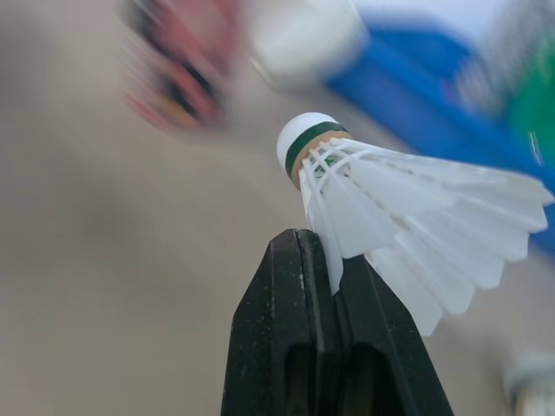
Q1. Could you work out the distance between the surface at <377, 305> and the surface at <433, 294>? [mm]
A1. 63 mm

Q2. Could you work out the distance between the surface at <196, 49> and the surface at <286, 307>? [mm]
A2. 183 mm

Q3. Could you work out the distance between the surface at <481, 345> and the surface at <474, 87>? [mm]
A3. 268 mm

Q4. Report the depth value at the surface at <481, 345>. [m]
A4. 0.183 m

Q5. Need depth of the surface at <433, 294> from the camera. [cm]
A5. 11.5 cm

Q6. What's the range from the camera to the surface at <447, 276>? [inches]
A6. 4.3 in

